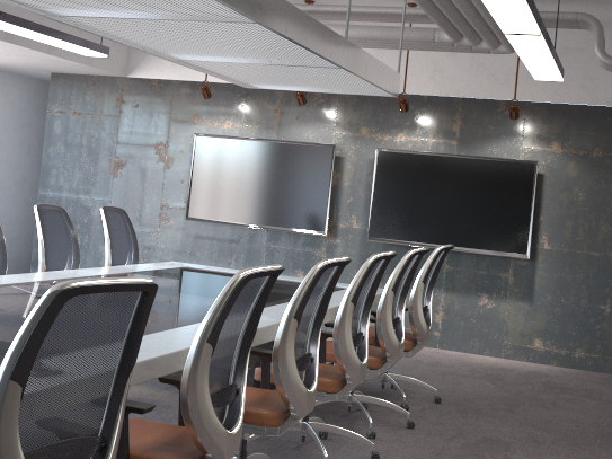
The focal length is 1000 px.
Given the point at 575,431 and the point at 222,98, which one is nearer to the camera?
the point at 575,431

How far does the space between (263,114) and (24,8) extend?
5446 millimetres

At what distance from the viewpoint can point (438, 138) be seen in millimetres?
10166

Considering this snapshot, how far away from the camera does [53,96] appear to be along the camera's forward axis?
11542mm

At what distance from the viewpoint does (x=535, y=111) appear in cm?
987

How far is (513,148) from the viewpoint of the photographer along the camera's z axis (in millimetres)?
9939

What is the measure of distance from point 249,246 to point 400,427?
4589 millimetres

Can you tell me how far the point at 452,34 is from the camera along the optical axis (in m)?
7.94

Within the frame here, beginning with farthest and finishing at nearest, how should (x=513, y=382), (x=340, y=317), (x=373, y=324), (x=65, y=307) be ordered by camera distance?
(x=373, y=324) > (x=513, y=382) > (x=340, y=317) > (x=65, y=307)

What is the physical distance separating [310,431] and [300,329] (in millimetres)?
1014

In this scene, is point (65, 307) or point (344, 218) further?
point (344, 218)

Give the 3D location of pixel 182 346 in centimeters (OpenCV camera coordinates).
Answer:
(-51, 48, 417)

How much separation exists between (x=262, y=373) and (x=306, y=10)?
509cm

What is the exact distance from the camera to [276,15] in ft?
17.6

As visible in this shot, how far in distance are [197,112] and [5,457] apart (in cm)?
860

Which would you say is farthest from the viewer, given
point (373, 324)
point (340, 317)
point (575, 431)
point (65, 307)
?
point (373, 324)

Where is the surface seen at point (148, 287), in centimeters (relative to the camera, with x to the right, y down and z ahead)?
(-43, 16, 275)

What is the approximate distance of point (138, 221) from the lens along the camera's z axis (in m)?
11.2

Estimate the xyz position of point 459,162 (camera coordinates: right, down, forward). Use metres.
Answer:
(1.52, -0.66, 9.98)

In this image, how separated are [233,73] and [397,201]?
115 inches

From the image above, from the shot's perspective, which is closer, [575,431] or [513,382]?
[575,431]

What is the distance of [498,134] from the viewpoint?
998cm

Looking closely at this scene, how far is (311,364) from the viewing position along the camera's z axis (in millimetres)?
4743
